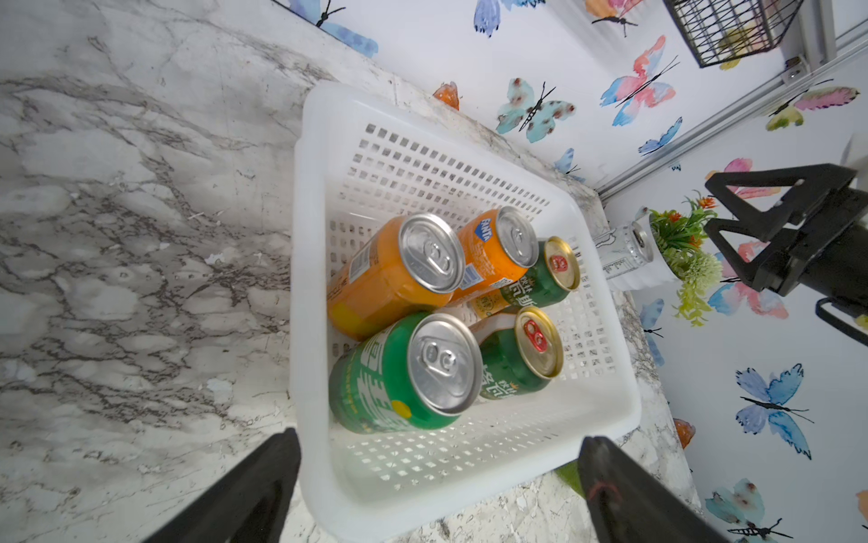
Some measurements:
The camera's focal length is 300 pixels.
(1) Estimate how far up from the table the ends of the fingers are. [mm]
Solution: Approx. 171 millimeters
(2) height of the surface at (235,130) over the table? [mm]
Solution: Approx. 0 millimeters
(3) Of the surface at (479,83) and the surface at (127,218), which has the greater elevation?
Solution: The surface at (479,83)
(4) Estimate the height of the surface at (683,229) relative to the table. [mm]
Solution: Approx. 154 millimeters
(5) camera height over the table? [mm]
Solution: Approx. 258 millimeters
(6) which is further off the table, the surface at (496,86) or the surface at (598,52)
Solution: The surface at (598,52)
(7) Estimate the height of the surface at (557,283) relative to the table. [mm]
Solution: Approx. 116 millimeters
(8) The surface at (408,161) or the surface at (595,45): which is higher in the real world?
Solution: The surface at (595,45)
